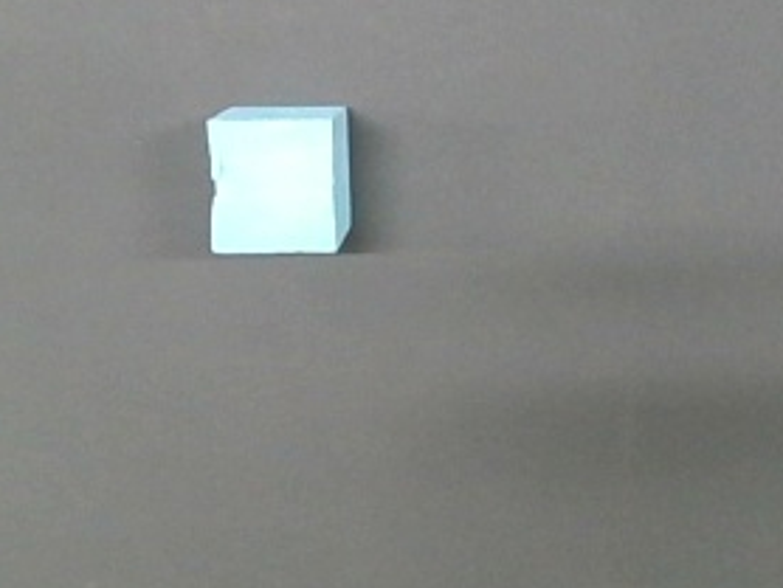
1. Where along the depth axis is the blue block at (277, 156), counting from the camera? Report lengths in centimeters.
It's about 49.0cm away.
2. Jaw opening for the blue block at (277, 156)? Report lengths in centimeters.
I'd put it at 6.1cm.
